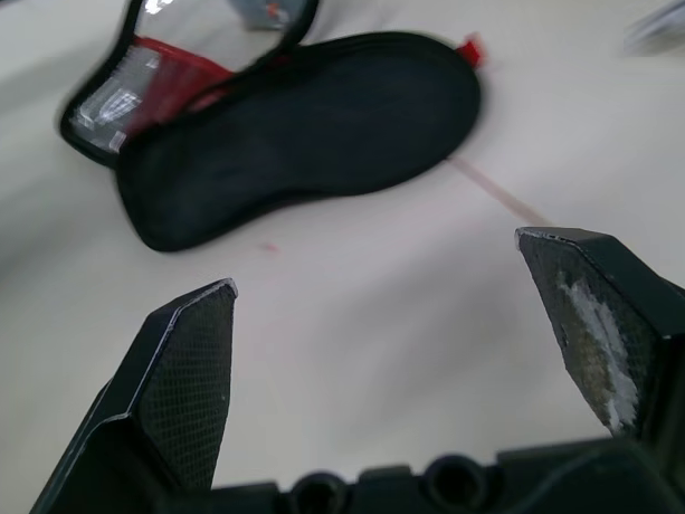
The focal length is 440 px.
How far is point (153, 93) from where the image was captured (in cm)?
33.9

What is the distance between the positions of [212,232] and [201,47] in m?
0.20

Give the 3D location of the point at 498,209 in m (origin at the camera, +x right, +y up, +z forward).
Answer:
(0.089, 0.027, 0.251)

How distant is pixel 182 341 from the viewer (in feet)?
0.24

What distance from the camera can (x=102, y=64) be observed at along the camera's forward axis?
0.36 meters

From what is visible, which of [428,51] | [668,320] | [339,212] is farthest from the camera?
[428,51]

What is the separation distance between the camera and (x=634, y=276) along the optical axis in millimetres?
67

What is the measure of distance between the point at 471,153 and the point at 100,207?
0.786 ft

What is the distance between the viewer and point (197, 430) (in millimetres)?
72

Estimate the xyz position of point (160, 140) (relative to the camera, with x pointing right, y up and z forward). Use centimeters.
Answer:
(-12.9, 8.3, 30.8)

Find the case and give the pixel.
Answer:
[303, 131]

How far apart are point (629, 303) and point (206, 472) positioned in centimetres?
7.1

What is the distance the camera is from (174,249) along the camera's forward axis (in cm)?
25.1

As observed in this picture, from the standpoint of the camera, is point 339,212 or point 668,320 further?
point 339,212

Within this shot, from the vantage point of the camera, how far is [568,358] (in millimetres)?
84

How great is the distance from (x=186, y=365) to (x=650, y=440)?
0.231 feet

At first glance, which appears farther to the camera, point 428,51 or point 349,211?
point 428,51

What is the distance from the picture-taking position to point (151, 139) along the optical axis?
0.31 meters
